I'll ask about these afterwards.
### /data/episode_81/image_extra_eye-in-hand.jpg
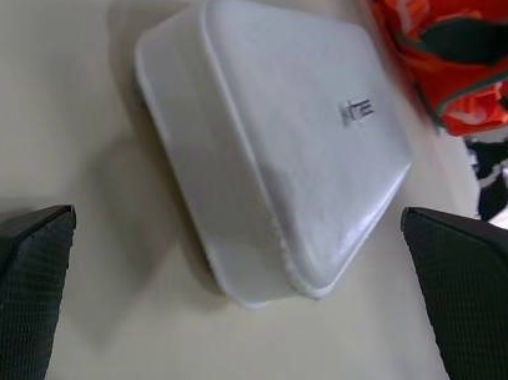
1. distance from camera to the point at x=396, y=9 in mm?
roughly 400 mm
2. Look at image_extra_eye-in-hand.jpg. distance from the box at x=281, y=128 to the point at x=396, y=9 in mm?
roughly 323 mm
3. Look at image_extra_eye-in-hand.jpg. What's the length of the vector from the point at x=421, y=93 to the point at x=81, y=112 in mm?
roughly 406 mm
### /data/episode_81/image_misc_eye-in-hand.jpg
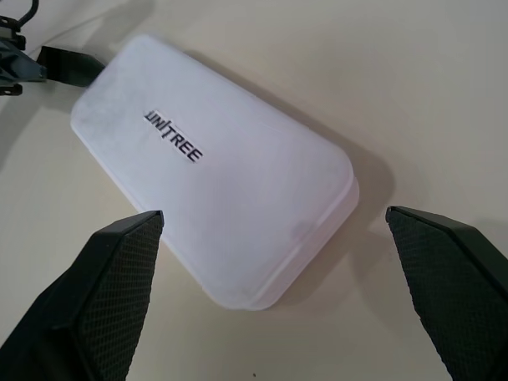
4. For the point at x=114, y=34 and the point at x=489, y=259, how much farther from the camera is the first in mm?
roughly 213 mm
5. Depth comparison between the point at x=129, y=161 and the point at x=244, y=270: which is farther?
the point at x=129, y=161
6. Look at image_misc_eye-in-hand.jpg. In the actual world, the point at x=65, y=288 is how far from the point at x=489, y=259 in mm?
roughly 81 mm
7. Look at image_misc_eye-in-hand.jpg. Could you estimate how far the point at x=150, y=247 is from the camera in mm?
roughly 90 mm
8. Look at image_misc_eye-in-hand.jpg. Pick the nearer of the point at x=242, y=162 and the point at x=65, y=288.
the point at x=65, y=288
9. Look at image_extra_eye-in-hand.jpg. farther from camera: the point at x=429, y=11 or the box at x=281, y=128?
the point at x=429, y=11
